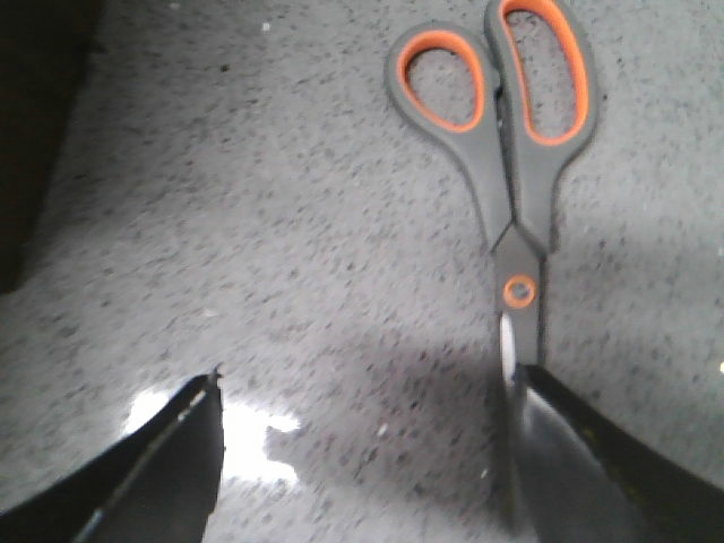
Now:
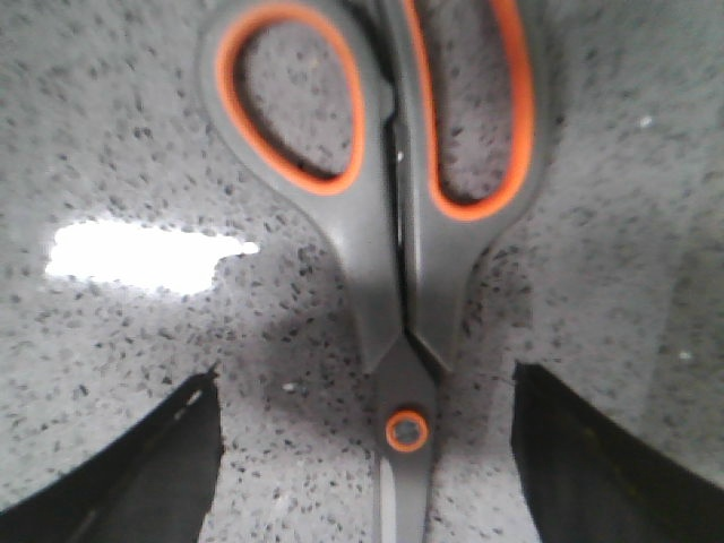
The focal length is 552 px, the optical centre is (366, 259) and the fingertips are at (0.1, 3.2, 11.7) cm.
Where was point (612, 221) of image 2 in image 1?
[650, 158]
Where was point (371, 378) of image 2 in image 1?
[492, 253]
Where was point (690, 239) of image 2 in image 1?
[707, 168]
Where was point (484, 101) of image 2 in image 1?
[555, 87]
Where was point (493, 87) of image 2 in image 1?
[560, 79]
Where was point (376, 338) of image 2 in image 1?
[494, 226]
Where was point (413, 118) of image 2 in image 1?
[512, 88]
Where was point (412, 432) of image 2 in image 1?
[523, 292]
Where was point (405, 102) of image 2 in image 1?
[507, 77]
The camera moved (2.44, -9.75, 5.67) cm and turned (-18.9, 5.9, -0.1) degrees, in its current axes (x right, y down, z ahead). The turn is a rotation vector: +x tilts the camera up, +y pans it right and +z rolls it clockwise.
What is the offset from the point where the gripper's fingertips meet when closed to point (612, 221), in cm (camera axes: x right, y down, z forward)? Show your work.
In image 1: (650, 158)
Lens distortion: small
With the camera's turn undone = (650, 158) rotated by (18.9, -5.9, 0.1) degrees = (611, -39)
Disparity in y = -39 − 221 = -260 px
Pixels from centre = -39 − 259 = -298 px
Depth = (focal length × move down − pixels from centre × move ahead) ÷ disparity = (552 × (-9.75) − (-298) × 5.67) ÷ (-260) = (-5382 − (-1689.66)) ÷ (-260) = -3692.34 ÷ (-260) = 14.2 cm
Right of the camera = (x − centre x) × depth ÷ focal length = (612 − 366) × 14.2 ÷ 552 = 6.3 cm
Down from the camera = (y − centre y) × depth ÷ focal length = (221 − 259) × 14.2 ÷ 552 = -1.0 cm
From the fingertips = (right, down, depth) − fingertips = (6.3, -1.0, 14.2) − (0.1, 3.2, 11.7) = (6.2, -4.2, 2.5) cm
Would the fingertips close on that exact spot? no
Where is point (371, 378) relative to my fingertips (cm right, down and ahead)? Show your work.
In image 1: (492, 253)
Lens distortion: small
With the camera's turn undone = (492, 253) rotated by (18.9, -5.9, 0.1) degrees = (439, 65)
Disparity in y = 65 − 378 = -313 px
Pixels from centre = 65 − 259 = -194 px
Depth = (focal length × move down − pixels from centre × move ahead) ÷ disparity = (552 × (-9.75) − (-194) × 5.67) ÷ (-313) = (-5382 − (-1099.98)) ÷ (-313) = -4282.02 ÷ (-313) = 13.7 cm
Right of the camera = (x − centre x) × depth ÷ focal length = (371 − 366) × 13.7 ÷ 552 = 0.1 cm
Down from the camera = (y − centre y) × depth ÷ focal length = (378 − 259) × 13.7 ÷ 552 = 3.0 cm
From the fingertips = (right, down, depth) − fingertips = (0.1, 3.0, 13.7) − (0.1, 3.2, 11.7) = (0.0, -0.2, 2.0) cm
Would the fingertips close on that exact spot? no
